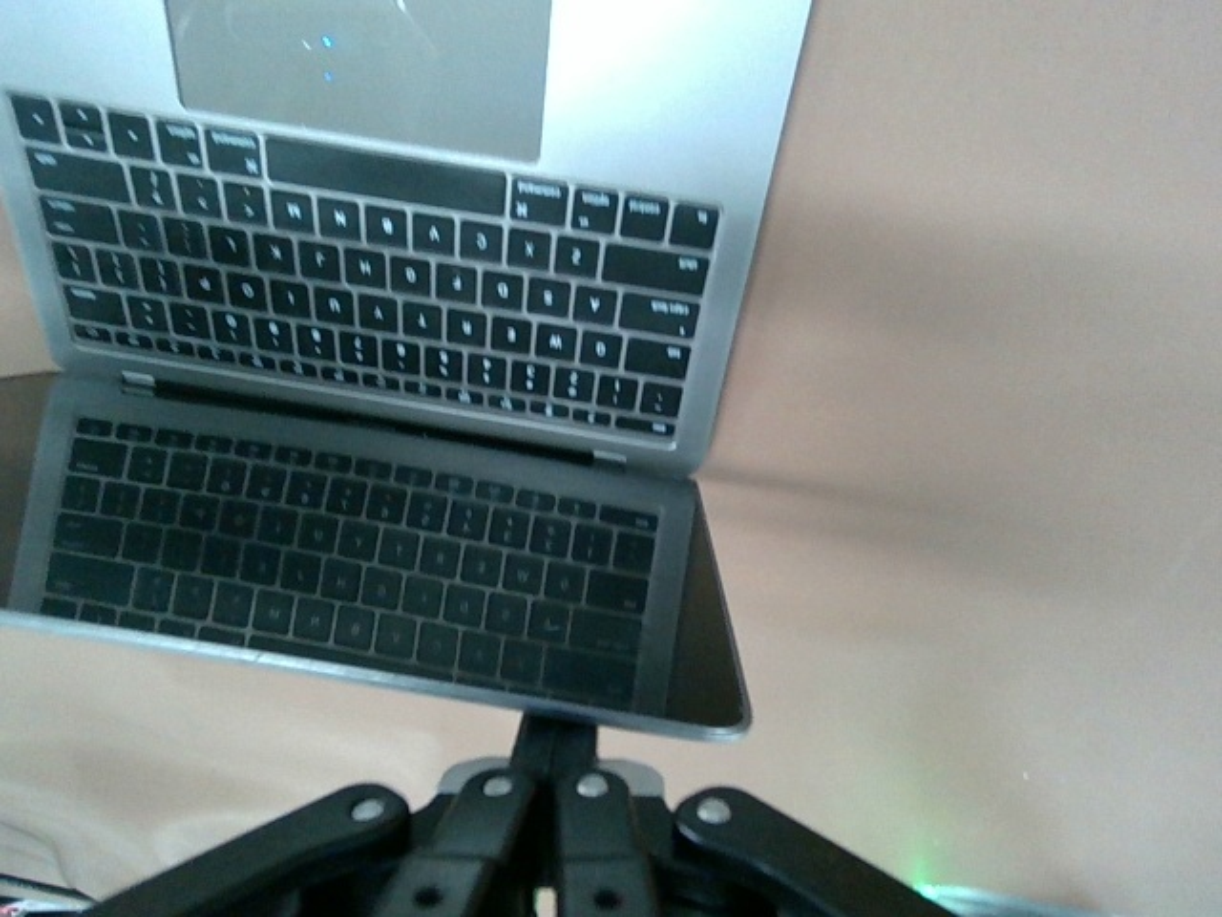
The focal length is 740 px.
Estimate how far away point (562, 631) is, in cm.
20.9
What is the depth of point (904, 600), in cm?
37.1
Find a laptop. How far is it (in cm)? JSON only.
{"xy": [388, 268], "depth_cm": 29.8}
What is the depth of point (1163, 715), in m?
0.395
